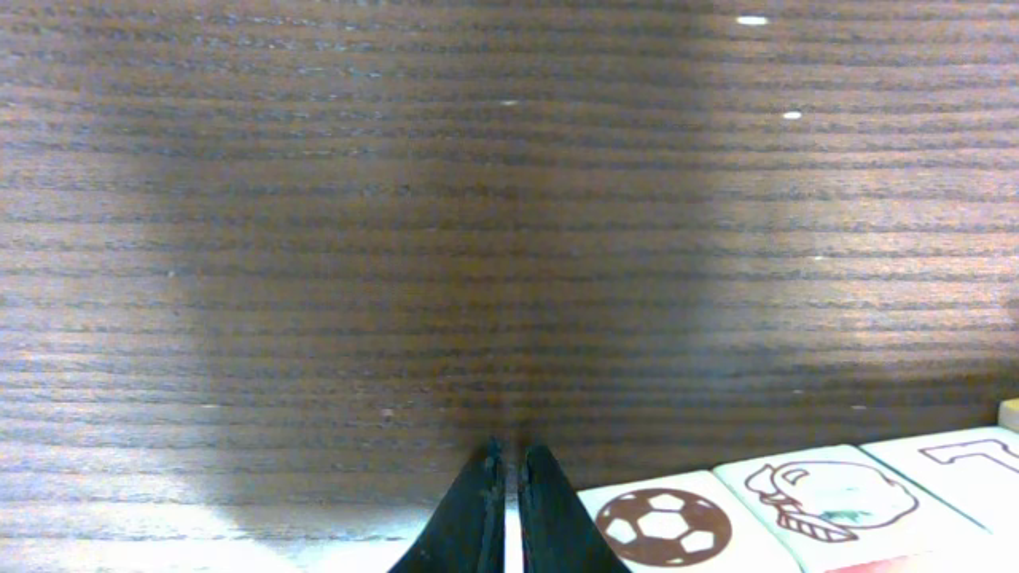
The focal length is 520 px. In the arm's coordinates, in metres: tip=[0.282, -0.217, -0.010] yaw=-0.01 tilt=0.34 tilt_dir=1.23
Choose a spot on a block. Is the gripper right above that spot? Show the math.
Block: pixel (659, 506)
Spot straight below the gripper: (506, 465)
Error right in the image ≈ 0.027 m
Error up in the image ≈ -0.005 m
Image right, in the arm's axes = (cos(yaw), sin(yaw)) = (cos(-0.01), sin(-0.01)) = (1.000, -0.010)
Image up, in the arm's axes = (-sin(yaw), cos(yaw)) = (0.010, 1.000)
Move = error right × image right + error up × image up = 0.027 × (1.000, -0.010) + (-0.005) × (0.010, 1.000) = (0.027, -0.005) m
Goal = tip + move = (0.282, -0.217) + (0.027, -0.005) = (0.309, -0.222) m
Length of the move = √(0.027² + (-0.005)²) = 0.027 m
Lined up (within 0.02 m)? 0.027 ≥ 0.02, so no
